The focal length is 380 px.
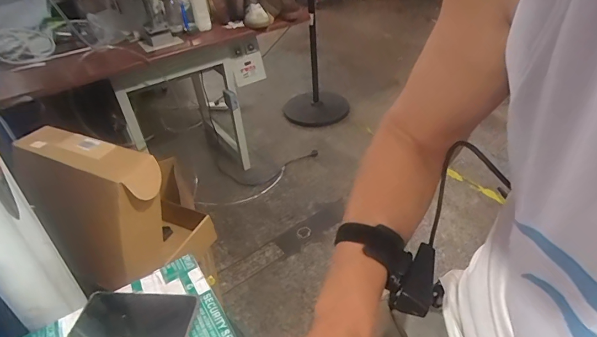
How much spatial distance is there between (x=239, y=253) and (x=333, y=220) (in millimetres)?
411

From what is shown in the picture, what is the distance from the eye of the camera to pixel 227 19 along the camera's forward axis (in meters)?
1.609

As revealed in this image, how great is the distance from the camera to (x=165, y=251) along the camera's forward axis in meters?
1.007

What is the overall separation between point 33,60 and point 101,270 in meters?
1.076

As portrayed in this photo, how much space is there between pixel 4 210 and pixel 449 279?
0.592m

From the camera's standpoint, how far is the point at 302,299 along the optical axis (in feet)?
4.294

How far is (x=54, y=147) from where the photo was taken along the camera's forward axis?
0.811 metres

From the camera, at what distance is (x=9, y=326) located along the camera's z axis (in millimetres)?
647

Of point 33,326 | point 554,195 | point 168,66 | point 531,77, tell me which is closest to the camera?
point 554,195

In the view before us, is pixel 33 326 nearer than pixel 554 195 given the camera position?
No

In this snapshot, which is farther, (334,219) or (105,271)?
(334,219)

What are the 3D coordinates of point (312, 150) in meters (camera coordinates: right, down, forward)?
(0.073, -0.094, 2.003)

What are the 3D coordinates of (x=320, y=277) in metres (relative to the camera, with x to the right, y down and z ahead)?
(0.079, 0.397, 1.386)

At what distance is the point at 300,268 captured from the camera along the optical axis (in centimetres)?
141.6

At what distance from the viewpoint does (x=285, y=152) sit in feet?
6.467

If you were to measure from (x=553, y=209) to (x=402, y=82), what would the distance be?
2.277 metres

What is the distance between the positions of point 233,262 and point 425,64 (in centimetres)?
128.2

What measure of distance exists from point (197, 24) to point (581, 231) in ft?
4.963

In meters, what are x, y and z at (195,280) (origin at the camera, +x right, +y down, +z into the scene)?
(-0.157, 0.170, 0.576)

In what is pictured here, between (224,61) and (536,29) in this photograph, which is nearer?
(536,29)

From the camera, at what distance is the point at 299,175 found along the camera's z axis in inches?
73.64

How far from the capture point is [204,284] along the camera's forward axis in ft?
1.883

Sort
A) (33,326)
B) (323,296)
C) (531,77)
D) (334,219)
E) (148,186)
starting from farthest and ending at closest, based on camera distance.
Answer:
(334,219) > (148,186) > (33,326) > (323,296) > (531,77)
